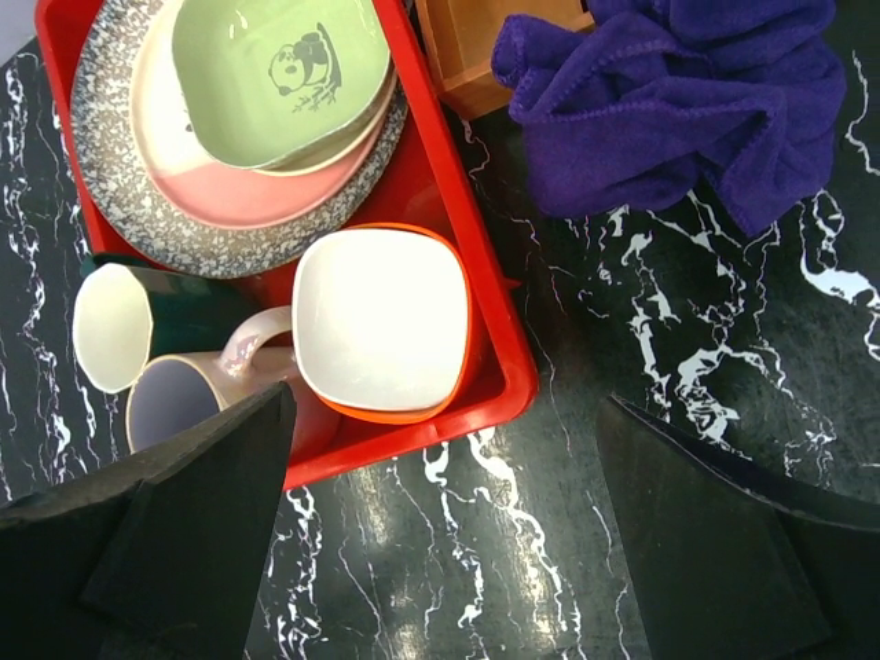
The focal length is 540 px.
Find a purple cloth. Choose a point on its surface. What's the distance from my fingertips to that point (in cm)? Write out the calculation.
Where the fingertips would meet: at (439, 406), depth ≈ 14.9 cm
Purple cloth: at (682, 90), depth ≈ 23.9 cm
Forward = object depth - fingertip depth = 23.9 - 14.9 = 9.0 cm
Right of the fingertips ≈ 10.8 cm
Down from the fingertips ≈ -13.0 cm
Straight-line distance = √(forward² + right² + down²) = √(9.0² + 10.8² + (-13.0)²) = 19.1 cm
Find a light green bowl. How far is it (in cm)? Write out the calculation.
Pixel: (279, 76)
Opposite edges: (180, 84), (381, 84)
Span in pixels = 381 - 180 = 201 px
True span ≈ 13.5 cm
Distance from the camera = focal length × true span / span in pixels = 540 × 13.5 / 201 = 36.3 cm
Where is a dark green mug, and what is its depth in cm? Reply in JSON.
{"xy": [139, 312], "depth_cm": 33.6}
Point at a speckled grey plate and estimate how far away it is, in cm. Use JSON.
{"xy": [172, 239], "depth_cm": 40.0}
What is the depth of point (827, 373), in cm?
27.9
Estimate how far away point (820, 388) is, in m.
0.281
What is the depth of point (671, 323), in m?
0.311
